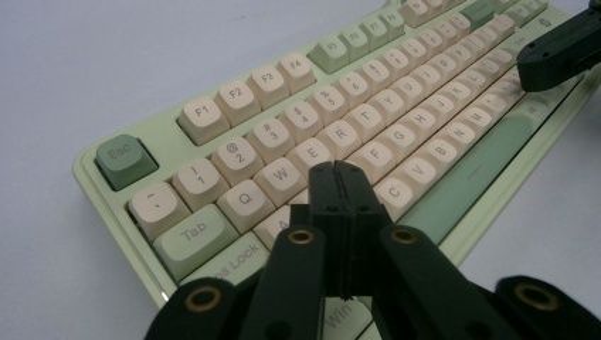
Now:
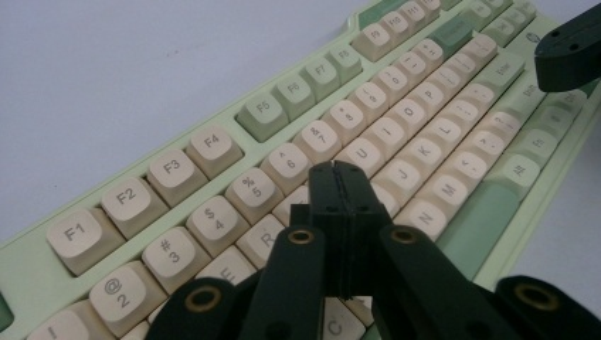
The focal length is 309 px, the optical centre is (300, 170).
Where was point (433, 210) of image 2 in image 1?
[465, 128]
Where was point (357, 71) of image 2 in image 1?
[402, 32]
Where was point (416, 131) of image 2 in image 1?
[450, 78]
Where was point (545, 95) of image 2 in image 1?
hidden
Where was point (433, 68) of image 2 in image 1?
[462, 36]
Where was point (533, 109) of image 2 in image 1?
hidden
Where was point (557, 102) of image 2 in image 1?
hidden
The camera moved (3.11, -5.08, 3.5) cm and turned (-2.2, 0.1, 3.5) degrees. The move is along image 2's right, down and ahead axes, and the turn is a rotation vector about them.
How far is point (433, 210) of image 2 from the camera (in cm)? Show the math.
Same point in image 1: (465, 128)
Lens distortion: small
With the camera's turn undone = (465, 128) rotated by (2.2, -0.1, -3.5) degrees = (462, 106)
Parallax in y = 106 - 210 = -104 px
Pixels from centre = 106 - 170 = -64 px
Depth = (focal length * move down - pixels from centre * move ahead) / parallax = (309 * (-5.08) - (-64) * 3.5) / (-104) = (-1569.72 - (-224)) / (-104) = -1345.72 / (-104) = 12.9 cm
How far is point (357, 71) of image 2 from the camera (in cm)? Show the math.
Same point in image 1: (402, 32)
Lens distortion: small
With the camera's turn undone = (402, 32) rotated by (2.2, -0.1, -3.5) degrees = (394, 11)
Parallax in y = 11 - 71 = -60 px
Pixels from centre = 11 - 170 = -159 px
Depth = (focal length * move down - pixels from centre * move ahead) / parallax = (309 * (-5.08) - (-159) * 3.5) / (-60) = (-1569.72 - (-556.5)) / (-60) = -1013.22 / (-60) = 16.9 cm
